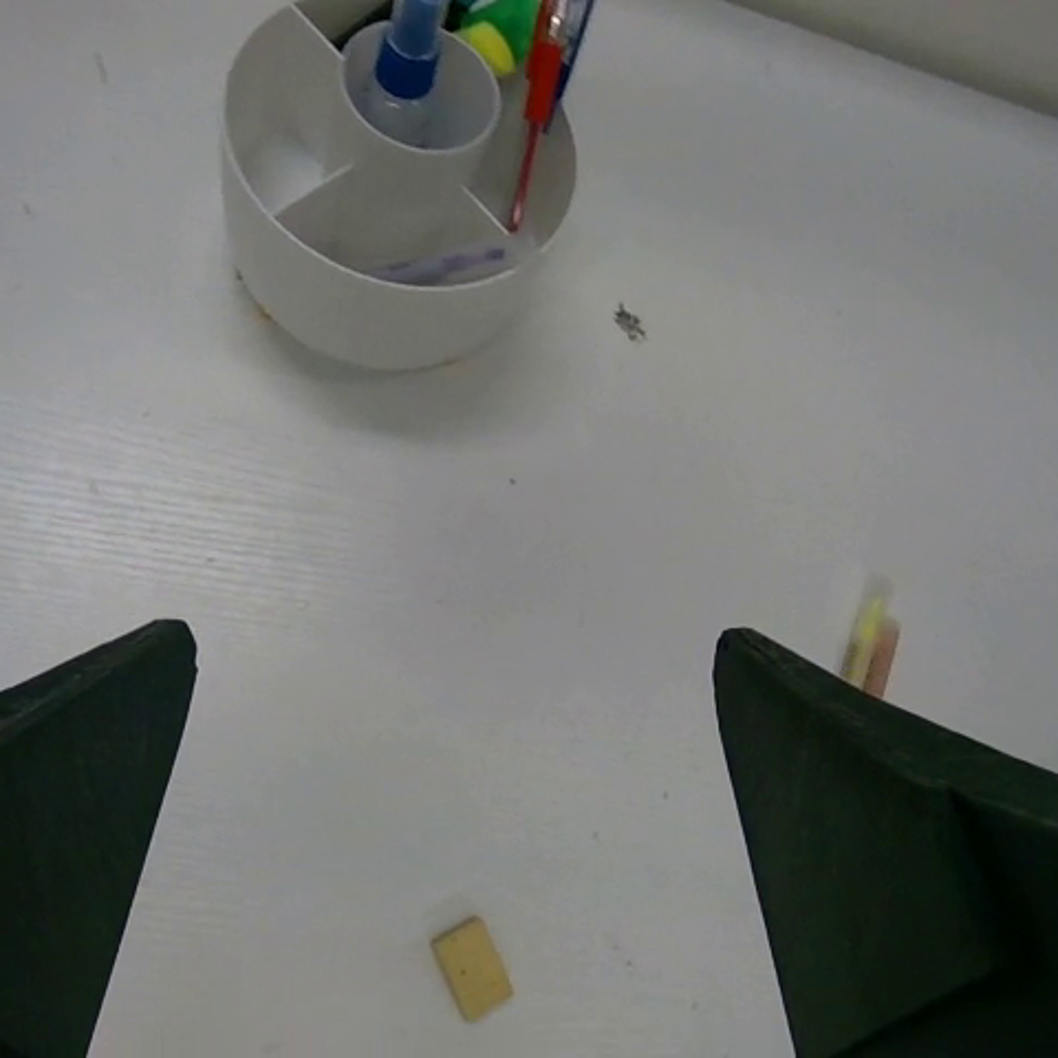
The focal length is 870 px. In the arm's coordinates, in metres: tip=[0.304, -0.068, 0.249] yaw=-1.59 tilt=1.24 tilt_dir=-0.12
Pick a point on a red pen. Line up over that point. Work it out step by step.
Red pen: pixel (549, 34)
Going straight down, the gripper lands at: (310, 761)
Error right in the image ≈ 0.065 m
Error up in the image ≈ 0.280 m
Image right, in the arm's axes = (cos(yaw), sin(yaw)) = (cos(-1.59), sin(-1.59)) = (-0.019, -1.000)
Image up, in the arm's axes = (-sin(yaw), cos(yaw)) = (1.000, -0.019)
Move = error right × image right + error up × image up = 0.065 × (-0.019, -1.000) + 0.280 × (1.000, -0.019) = (0.279, -0.070) m
Target = tip + move = (0.304, -0.068) + (0.279, -0.070) = (0.583, -0.138) m
Length of the move = √(0.279² + (-0.070)²) = 0.288 m
Lined up already (within 0.02 m)? 0.288 ≥ 0.02, so no
